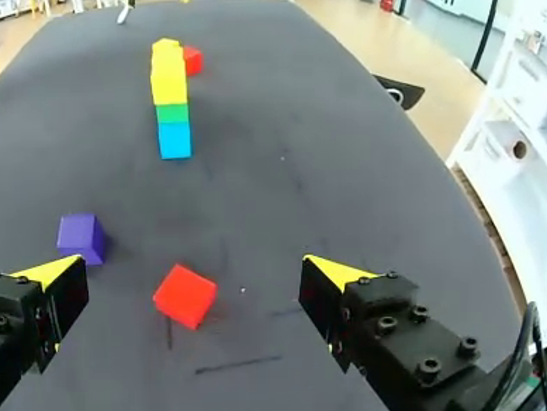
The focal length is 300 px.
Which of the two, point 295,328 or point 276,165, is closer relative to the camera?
point 295,328

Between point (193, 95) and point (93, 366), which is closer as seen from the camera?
point (93, 366)

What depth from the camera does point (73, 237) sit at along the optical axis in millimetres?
180

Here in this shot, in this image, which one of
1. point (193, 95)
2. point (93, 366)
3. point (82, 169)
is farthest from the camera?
point (193, 95)

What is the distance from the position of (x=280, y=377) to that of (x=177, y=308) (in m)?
0.087

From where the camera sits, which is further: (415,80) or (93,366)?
(415,80)

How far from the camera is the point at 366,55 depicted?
2.318 meters

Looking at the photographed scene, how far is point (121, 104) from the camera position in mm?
320

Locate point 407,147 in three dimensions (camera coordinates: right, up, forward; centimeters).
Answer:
(17.3, 6.6, 34.8)

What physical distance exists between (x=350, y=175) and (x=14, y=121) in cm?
42.9

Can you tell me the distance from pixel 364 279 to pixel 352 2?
466.1 centimetres

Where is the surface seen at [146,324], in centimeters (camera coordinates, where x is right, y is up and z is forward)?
(-8.4, -8.8, 18.6)

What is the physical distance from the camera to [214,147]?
0.300 m

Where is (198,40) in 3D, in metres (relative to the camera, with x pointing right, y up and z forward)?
(-0.123, 0.292, 0.456)

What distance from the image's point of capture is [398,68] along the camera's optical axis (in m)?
2.287

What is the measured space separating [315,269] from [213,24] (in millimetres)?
574

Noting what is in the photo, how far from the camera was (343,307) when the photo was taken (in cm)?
8.1

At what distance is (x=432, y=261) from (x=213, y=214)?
0.212 meters

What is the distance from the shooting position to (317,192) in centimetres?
28.4

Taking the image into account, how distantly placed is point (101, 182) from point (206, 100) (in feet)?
0.553

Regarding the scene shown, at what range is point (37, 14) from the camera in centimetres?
250.2

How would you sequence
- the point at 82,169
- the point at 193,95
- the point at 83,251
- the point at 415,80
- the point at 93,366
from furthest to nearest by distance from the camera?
1. the point at 415,80
2. the point at 193,95
3. the point at 82,169
4. the point at 83,251
5. the point at 93,366

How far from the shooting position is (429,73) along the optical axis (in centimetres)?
235.2
